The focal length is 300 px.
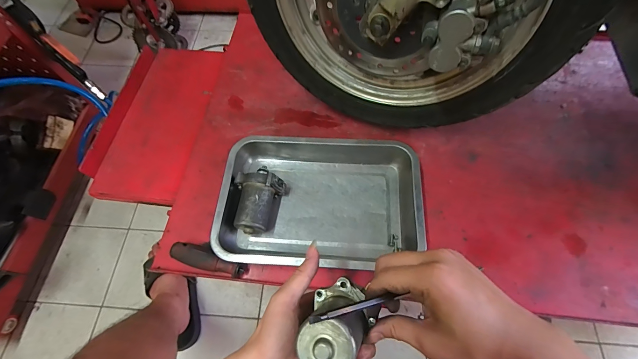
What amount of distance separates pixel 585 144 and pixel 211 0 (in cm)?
126.0

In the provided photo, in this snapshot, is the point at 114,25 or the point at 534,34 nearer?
the point at 534,34

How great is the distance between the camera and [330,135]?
0.552 meters

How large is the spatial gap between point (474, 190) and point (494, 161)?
71 mm

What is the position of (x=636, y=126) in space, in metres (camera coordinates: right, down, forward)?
(0.579, -0.096, 0.540)

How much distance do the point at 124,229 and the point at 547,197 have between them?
0.996 metres

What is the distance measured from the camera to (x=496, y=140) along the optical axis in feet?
1.799

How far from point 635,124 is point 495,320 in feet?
1.931

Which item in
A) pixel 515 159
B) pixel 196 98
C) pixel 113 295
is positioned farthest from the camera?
pixel 113 295

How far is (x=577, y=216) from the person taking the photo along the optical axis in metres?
0.474

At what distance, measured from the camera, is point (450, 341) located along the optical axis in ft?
0.751

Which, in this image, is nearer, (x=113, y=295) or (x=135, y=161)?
(x=135, y=161)

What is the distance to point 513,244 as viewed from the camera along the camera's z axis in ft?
1.504

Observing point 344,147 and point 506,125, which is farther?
point 506,125

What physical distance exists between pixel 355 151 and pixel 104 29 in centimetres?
123.6

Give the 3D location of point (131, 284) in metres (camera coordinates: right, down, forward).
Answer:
(-0.487, 0.273, 0.769)

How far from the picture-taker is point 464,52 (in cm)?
31.8

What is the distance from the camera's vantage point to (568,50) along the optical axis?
332mm

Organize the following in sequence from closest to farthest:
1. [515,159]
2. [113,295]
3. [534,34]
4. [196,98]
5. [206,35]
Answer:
[534,34] < [515,159] < [196,98] < [113,295] < [206,35]

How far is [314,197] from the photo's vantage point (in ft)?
1.647

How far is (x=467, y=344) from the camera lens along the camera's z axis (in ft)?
0.732

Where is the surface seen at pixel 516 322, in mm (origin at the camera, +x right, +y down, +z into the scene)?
(152, 110, 227)
